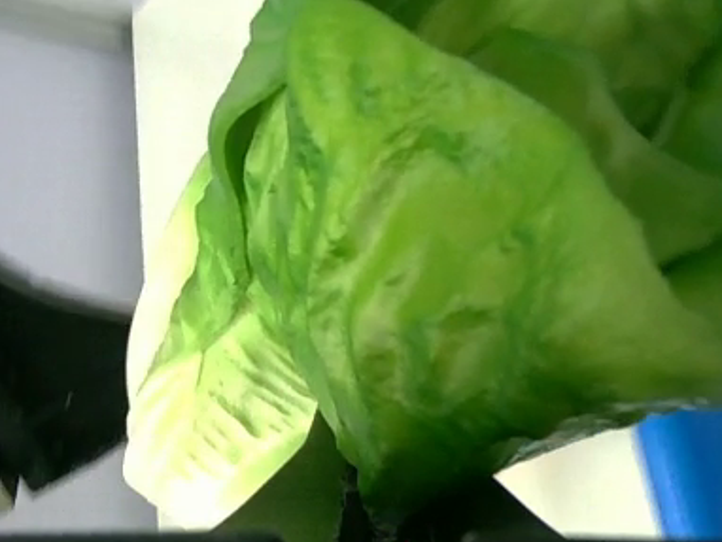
Prompt: From the camera, how far is the spot at (450, 524)?
Response: approximately 7.9 cm

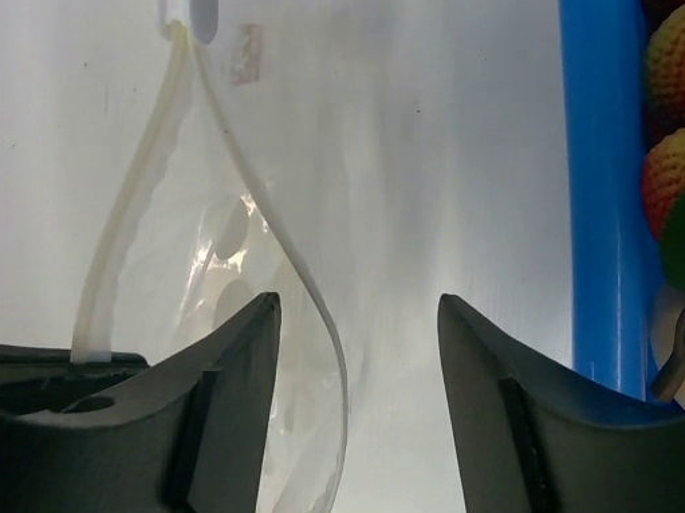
Prompt: From the camera, how far is the spot at (350, 15)?
Response: approximately 28.0 cm

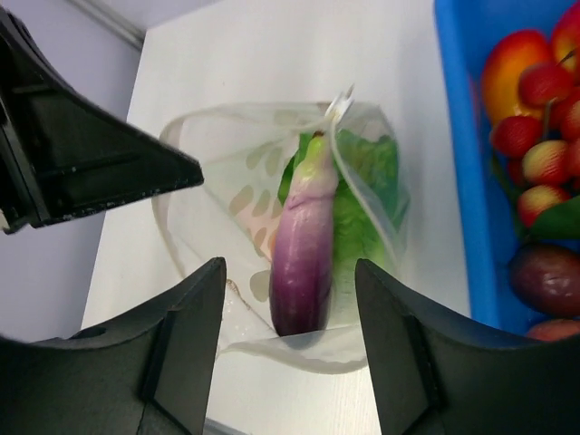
Prompt: From the camera, how far is the spot at (76, 299)?
Response: approximately 70.9 cm

